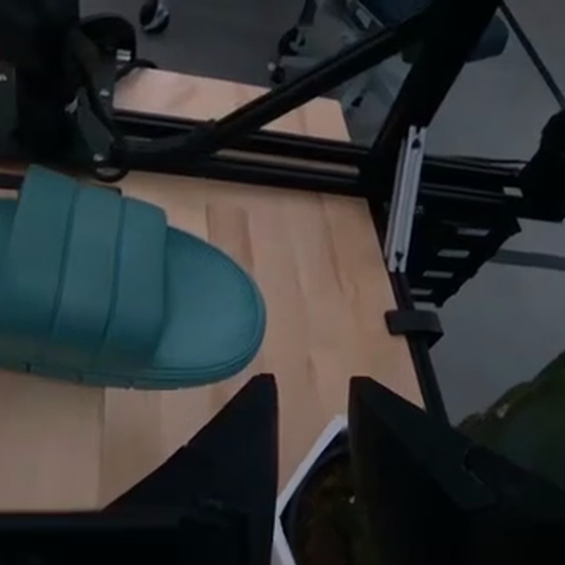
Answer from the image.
Panning which way, right or left, would carry the teal slide out of view before it ever reaches the centre?
right
If this picture were projected onto a translucent screen, which side would the teal slide be on for someone watching from behind it: right or left?
right
